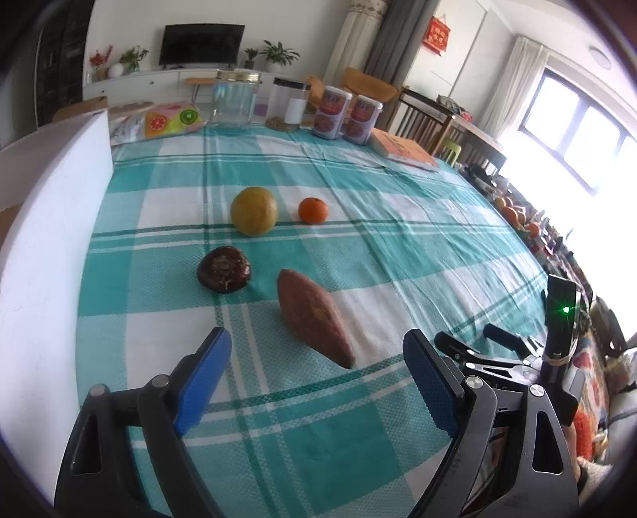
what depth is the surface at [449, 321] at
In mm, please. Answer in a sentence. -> Looking through the camera, the surface at [449, 321] is about 246 millimetres away.
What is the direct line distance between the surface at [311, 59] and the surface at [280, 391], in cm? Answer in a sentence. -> Going straight from the surface at [311, 59] to the surface at [280, 391] covers 308 centimetres.
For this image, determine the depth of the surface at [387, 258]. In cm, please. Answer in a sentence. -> In this image, the depth of the surface at [387, 258] is roughly 28 centimetres.
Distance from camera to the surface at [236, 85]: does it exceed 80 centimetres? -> no
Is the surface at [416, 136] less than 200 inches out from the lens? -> yes
